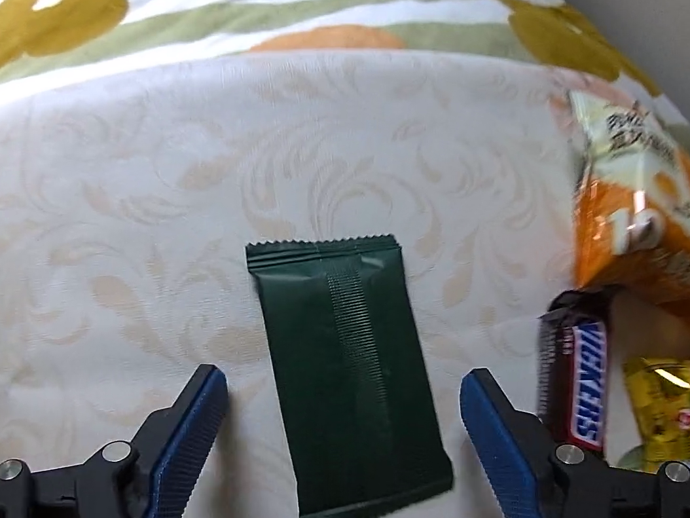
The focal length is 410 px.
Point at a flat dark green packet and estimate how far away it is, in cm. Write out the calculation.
Position in the image: (352, 380)
Endpoints: (277, 392), (424, 361)
Size in the image = √((424 - 277)² + (392 - 361)²) = 150 px
Actual size ≈ 5.3 cm
Depth = focal length · actual size / size in the image = 410 · 5.3 / 150 = 14.5 cm
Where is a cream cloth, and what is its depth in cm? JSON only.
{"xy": [97, 209], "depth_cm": 13.6}
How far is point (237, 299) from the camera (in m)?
0.138
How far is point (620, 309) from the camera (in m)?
0.168
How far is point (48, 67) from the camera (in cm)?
35.0
